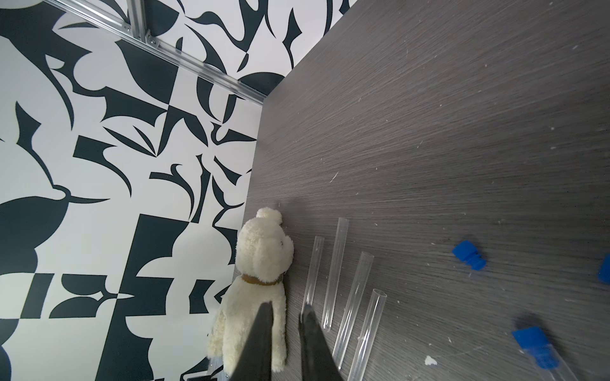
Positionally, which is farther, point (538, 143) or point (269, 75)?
point (269, 75)

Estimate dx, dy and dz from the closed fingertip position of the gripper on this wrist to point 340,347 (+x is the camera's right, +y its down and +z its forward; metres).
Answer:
(0.061, 0.140, 0.187)

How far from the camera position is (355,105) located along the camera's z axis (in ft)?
1.186

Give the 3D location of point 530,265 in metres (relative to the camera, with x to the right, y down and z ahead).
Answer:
(0.173, 0.050, 0.155)

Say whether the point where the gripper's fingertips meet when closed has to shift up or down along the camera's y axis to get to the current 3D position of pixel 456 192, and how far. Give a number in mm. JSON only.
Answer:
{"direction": "up", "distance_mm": 51}

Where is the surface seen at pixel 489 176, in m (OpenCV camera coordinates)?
(0.172, -0.013, 0.187)

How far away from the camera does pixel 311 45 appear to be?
570mm

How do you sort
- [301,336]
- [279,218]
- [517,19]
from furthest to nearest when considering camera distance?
[279,218] → [517,19] → [301,336]

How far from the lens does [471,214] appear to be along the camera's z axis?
0.192 metres

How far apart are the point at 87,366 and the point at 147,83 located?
0.728 metres

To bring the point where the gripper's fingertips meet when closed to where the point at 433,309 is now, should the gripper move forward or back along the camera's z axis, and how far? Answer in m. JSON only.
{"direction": "forward", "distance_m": 0.106}

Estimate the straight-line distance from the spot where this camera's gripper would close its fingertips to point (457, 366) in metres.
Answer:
0.181

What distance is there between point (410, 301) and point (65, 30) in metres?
0.933

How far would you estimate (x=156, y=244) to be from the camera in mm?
628

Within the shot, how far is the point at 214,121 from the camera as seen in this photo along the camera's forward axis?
0.744 metres

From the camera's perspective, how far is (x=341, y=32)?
0.453 m

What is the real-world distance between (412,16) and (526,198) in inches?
10.64

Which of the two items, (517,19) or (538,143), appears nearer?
(538,143)

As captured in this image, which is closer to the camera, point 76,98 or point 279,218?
point 279,218

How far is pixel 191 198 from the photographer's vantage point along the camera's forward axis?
68.6 centimetres

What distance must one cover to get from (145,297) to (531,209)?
31.27 inches

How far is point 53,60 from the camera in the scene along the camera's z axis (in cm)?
53.6

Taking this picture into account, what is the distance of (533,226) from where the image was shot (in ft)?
0.519

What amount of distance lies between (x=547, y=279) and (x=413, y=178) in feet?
0.418

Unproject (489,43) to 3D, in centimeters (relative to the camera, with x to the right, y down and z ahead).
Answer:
(19.2, -13.7, 20.9)

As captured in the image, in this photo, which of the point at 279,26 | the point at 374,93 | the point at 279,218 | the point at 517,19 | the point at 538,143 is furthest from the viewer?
the point at 279,26

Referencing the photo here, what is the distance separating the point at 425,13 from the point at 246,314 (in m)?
0.480
